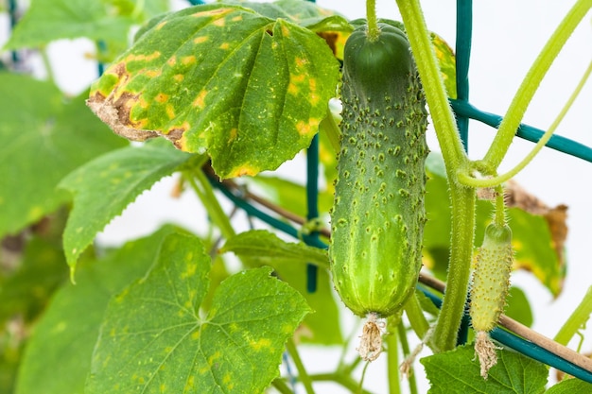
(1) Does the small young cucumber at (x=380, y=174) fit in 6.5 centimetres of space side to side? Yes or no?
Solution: yes
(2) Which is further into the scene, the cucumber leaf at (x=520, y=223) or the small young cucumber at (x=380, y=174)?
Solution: The cucumber leaf, it's more distant.
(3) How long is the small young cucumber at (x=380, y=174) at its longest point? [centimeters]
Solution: close to 9.8 centimetres
